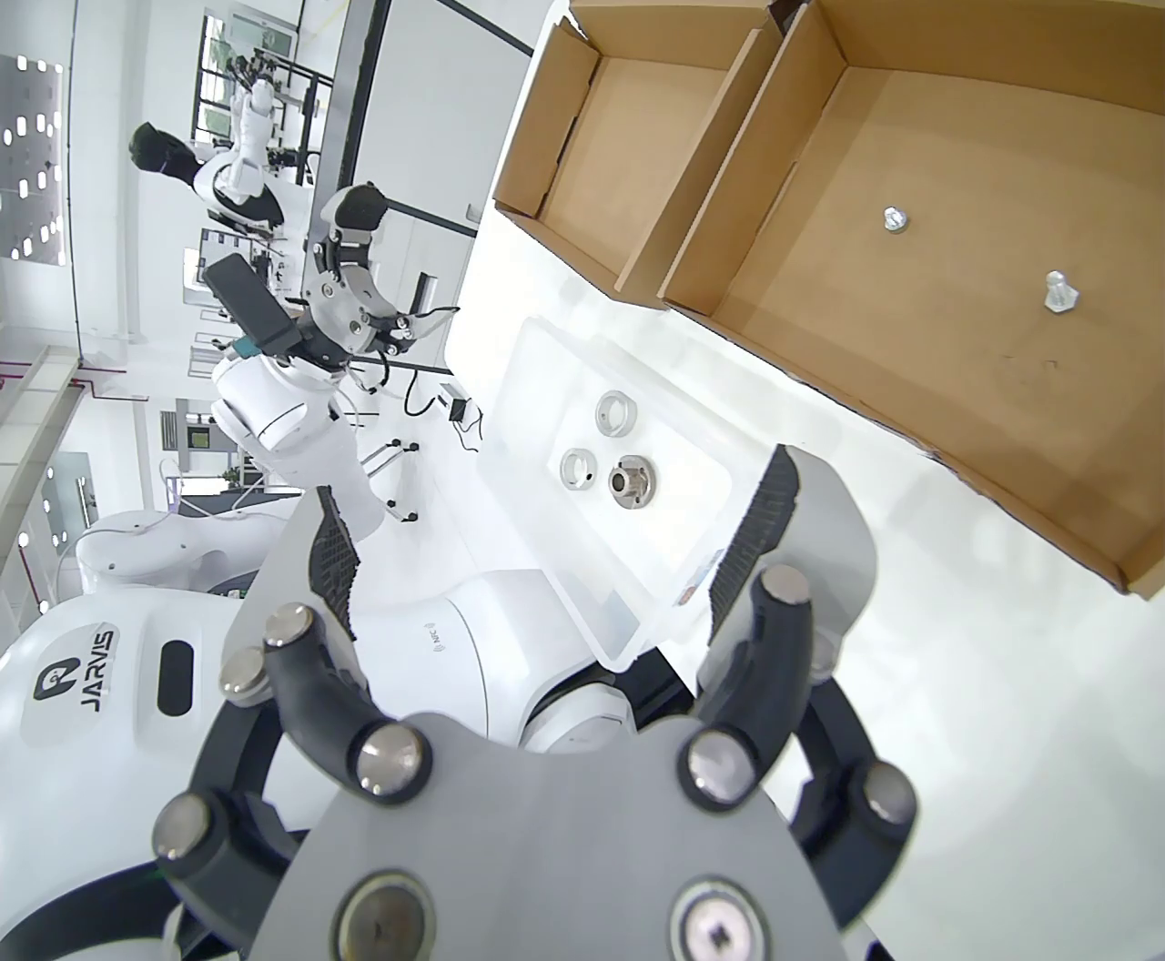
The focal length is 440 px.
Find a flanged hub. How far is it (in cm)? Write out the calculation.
Location: (633, 478)
Edge pixels: (632, 455), (632, 509)
Apparent size = 509 - 455 = 54 px
Real size ≈ 5.5 cm
Depth = focal length * real size / apparent size = 440 * 5.5 / 54 = 44.8 cm
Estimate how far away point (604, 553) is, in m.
0.493
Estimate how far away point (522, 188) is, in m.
0.573
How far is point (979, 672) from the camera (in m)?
0.236
